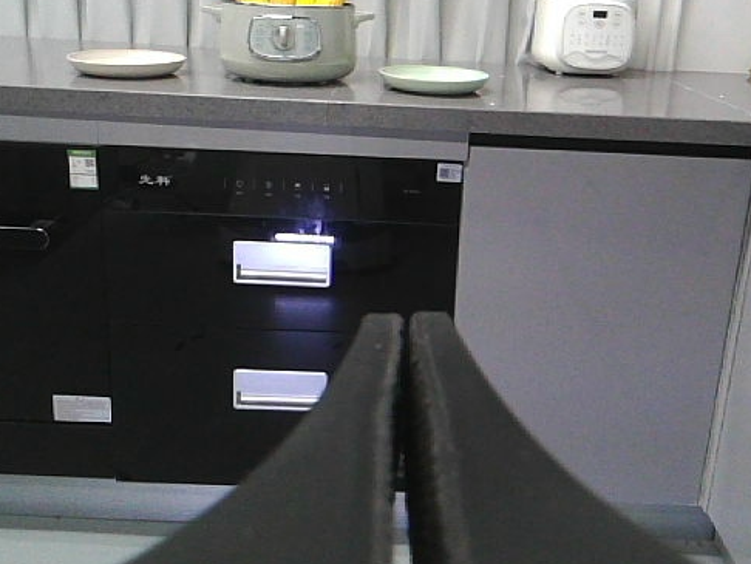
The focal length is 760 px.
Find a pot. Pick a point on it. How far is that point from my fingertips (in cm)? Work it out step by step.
Where the fingertips would meet: pixel (411, 368), depth ≈ 12.0 cm
Pot: pixel (288, 44), depth ≈ 127.2 cm
Ahead = object depth - fingertip depth = 127.2 - 12.0 = 115.2 cm
Right of the fingertips ≈ -20.5 cm
Down from the fingertips ≈ -25.3 cm
Straight-line distance = sqrt(ahead^2 + right^2 + down^2) = sqrt(115.2^2 + (-20.5)^2 + (-25.3)^2) = 119.7 cm
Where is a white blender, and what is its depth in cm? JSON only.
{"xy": [586, 0], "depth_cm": 158.4}
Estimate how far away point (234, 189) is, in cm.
125.4
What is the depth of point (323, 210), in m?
1.266
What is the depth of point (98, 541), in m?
1.398
